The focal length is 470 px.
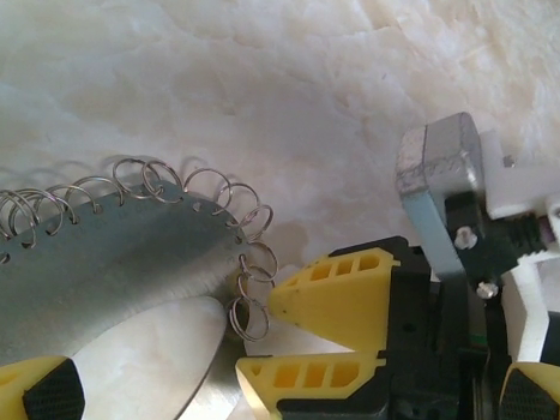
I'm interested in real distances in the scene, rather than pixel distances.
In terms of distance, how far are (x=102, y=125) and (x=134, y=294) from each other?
0.076m

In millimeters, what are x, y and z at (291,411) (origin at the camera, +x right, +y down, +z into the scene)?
(4, 66, 155)

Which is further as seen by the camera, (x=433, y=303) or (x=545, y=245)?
(x=433, y=303)

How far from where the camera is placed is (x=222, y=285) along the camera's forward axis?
0.230 meters

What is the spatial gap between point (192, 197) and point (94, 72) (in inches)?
2.82

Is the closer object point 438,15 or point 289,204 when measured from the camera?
point 289,204

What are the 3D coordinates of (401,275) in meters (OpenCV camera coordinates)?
(0.050, 0.027, 0.195)

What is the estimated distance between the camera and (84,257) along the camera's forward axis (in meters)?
0.196

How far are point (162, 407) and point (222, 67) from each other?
0.559ft

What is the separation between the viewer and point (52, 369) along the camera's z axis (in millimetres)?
86

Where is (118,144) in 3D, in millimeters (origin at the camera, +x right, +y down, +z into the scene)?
(-73, -29, 214)

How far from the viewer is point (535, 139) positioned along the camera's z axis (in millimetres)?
449

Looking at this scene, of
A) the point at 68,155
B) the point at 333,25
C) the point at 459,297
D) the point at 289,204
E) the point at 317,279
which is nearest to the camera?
the point at 459,297

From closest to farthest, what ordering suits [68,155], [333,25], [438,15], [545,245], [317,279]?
[545,245]
[68,155]
[317,279]
[333,25]
[438,15]

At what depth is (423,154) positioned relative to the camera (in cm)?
13.7

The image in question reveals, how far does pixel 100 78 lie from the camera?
21.5cm

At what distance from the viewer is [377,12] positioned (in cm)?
34.2

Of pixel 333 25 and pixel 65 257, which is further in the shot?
pixel 333 25

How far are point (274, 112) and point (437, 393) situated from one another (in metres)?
0.177

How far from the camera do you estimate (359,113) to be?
31.0 cm

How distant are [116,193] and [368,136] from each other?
0.171m

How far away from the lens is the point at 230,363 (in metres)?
0.225

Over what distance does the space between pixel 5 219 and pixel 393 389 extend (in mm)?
155
